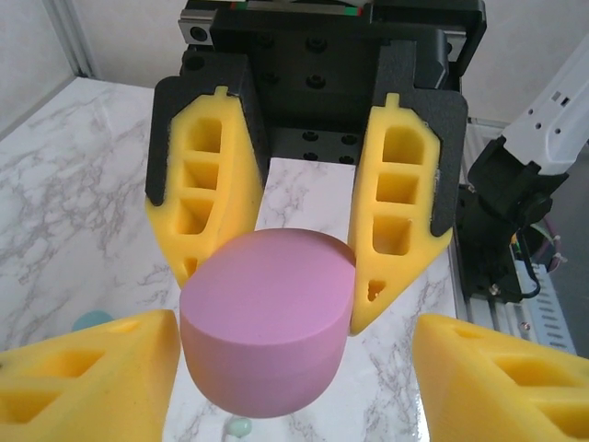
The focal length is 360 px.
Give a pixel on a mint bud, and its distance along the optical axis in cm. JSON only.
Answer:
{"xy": [239, 427], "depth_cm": 31.9}

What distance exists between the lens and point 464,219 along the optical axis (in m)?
0.495

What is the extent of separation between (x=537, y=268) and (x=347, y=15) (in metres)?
0.521

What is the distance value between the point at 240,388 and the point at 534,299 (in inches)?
19.72

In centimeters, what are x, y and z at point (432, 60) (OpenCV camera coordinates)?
(3.8, -4.4, 9.8)

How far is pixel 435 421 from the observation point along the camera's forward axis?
8.0cm

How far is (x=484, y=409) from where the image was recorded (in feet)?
0.198

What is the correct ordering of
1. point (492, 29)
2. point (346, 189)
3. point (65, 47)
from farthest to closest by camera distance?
point (65, 47)
point (492, 29)
point (346, 189)

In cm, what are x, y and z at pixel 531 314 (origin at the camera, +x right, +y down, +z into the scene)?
(29.6, 11.6, 44.1)

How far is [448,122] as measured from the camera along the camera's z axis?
0.308 ft

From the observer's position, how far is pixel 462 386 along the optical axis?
0.067 meters

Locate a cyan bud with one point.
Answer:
(92, 320)

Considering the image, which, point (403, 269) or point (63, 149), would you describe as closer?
point (403, 269)

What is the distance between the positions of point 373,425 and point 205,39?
355mm

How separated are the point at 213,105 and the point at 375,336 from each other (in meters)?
0.356

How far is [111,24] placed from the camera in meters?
0.697

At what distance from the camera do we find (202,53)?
107 mm

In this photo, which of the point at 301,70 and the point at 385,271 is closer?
the point at 385,271

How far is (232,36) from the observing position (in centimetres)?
10.6
